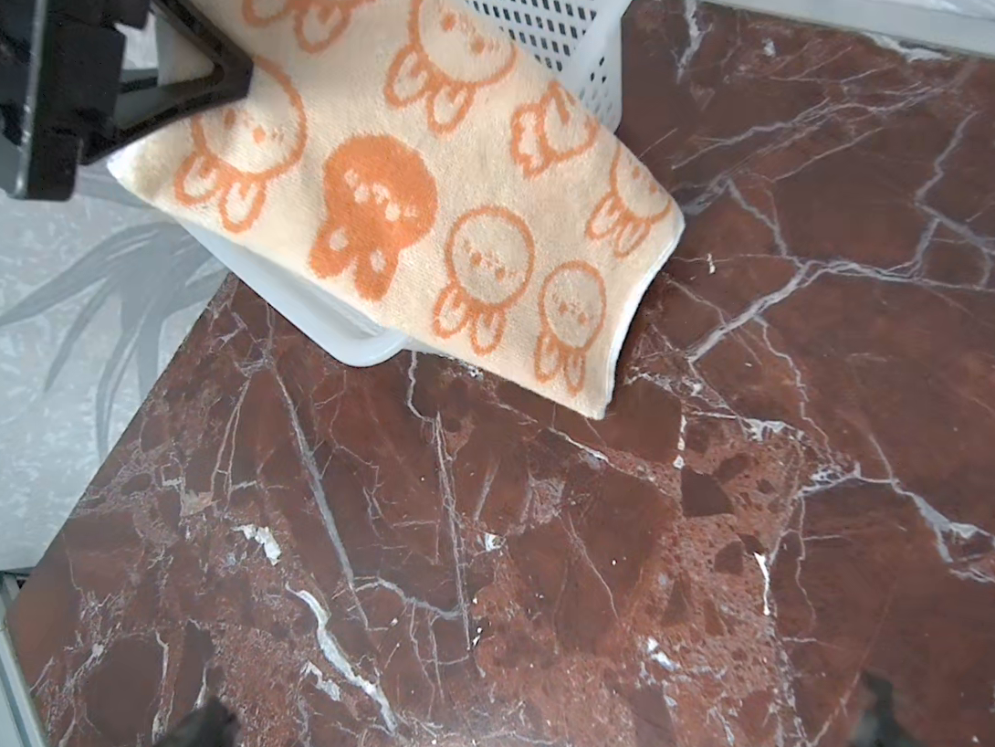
From the gripper, is the towel seen at (407, 165) toward the right or left edge of the image?
Answer:
left
robot gripper, reach the towel seen at (407, 165): which vertical image direction?
Answer:
up
Does a forward translation of 12 inches leave the gripper's fingertips short of the point level with the towel seen at (407, 165)? (yes/no)
Answer:
no
